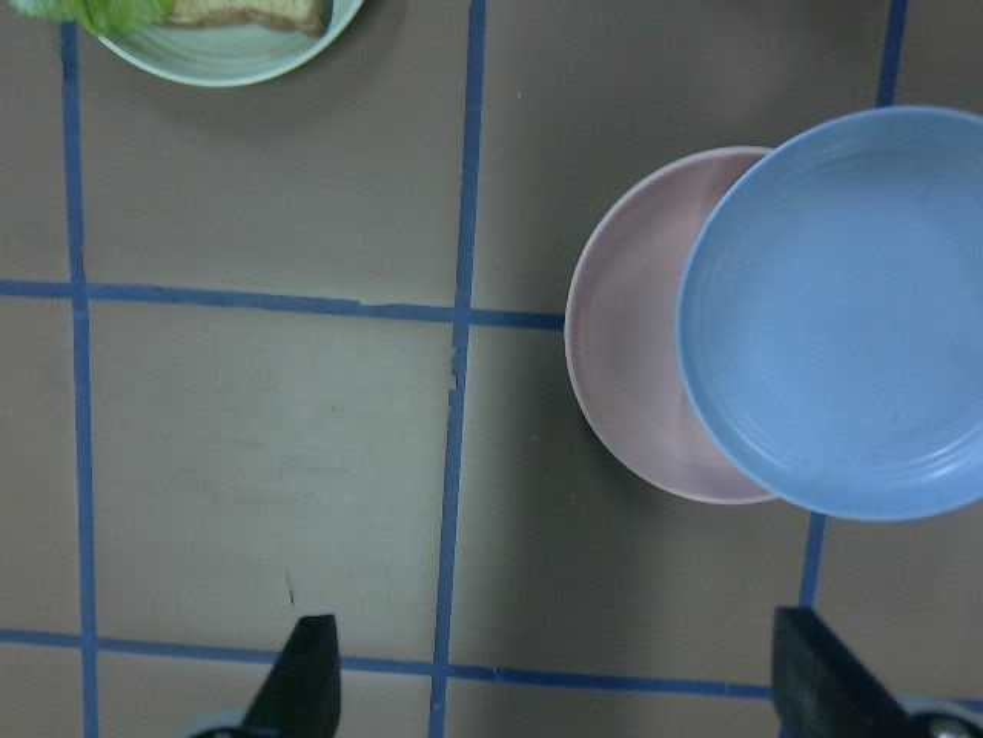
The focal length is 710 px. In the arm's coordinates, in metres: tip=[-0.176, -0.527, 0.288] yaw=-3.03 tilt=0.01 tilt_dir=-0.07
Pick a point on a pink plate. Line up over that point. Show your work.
Pink plate: at (619, 334)
Spot straight below the gripper: (521, 408)
Gap right in the picture ~ 0.062 m
Gap up in the picture ~ 0.047 m
Picture right, in the arm's axes = (cos(yaw), sin(yaw)) = (cos(-3.03), sin(-3.03)) = (-0.994, -0.111)
Picture up, in the arm's axes = (-sin(yaw), cos(yaw)) = (0.111, -0.994)
Move = gap right * picture right + gap up * picture up = 0.062 * (-0.994, -0.111) + 0.047 * (0.111, -0.994) = (-0.056, -0.054) m
Target = tip + move = (-0.176, -0.527) + (-0.056, -0.054) = (-0.232, -0.581) m
Distance to move = sqrt((-0.056)**2 + (-0.054)**2) = 0.078 m
Lined up to begin with (within 0.02 m)? 0.078 >= 0.02, so no
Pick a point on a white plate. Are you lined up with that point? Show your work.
White plate: at (234, 54)
Spot straight below the gripper: (521, 408)
Gap right in the picture ~ -0.163 m
Gap up in the picture ~ 0.216 m
Picture right, in the arm's axes = (cos(yaw), sin(yaw)) = (cos(-3.03), sin(-3.03)) = (-0.994, -0.111)
Picture up, in the arm's axes = (-sin(yaw), cos(yaw)) = (0.111, -0.994)
Move = gap right * picture right + gap up * picture up = -0.163 * (-0.994, -0.111) + 0.216 * (0.111, -0.994) = (0.186, -0.197) m
Target = tip + move = (-0.176, -0.527) + (0.186, -0.197) = (0.010, -0.724) m
Distance to move = sqrt(0.186**2 + (-0.197)**2) = 0.271 m
Lined up (within 0.02 m)? 0.271 >= 0.02, so no
